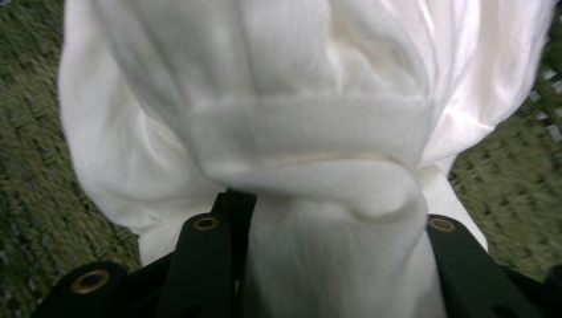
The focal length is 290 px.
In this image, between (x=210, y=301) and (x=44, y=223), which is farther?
(x=44, y=223)

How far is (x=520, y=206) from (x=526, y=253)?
2.5 centimetres

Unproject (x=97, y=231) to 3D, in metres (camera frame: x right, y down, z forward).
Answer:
(-0.095, 0.037, 0.148)

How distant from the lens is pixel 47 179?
149 mm

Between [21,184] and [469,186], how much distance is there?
9.34 inches

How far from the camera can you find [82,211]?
0.487ft

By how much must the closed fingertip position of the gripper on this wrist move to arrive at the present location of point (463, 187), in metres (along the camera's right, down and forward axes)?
(0.088, 0.008, 0.039)

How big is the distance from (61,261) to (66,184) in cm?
4.0

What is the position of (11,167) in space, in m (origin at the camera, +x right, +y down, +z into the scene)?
(-0.142, 0.004, 0.150)

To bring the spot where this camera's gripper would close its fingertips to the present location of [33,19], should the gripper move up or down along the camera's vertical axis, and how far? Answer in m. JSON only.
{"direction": "up", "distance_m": 0.083}

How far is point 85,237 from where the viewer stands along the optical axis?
5.83 inches

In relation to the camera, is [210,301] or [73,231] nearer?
[210,301]

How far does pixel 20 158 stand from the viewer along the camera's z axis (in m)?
0.15

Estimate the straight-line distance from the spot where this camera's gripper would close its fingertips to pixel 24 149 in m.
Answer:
0.15

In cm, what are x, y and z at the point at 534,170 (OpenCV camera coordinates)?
(13.6, 0.6, 15.3)

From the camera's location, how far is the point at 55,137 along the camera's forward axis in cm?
15.0

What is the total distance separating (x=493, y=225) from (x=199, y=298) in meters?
0.16

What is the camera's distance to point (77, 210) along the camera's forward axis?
149 mm

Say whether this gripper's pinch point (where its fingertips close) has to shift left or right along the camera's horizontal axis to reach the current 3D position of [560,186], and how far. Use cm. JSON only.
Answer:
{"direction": "right", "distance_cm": 13.8}

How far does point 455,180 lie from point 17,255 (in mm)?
232

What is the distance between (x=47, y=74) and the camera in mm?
151

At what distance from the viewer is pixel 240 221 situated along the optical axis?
81 millimetres

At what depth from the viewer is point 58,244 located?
14.8 cm

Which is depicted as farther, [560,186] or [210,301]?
[560,186]
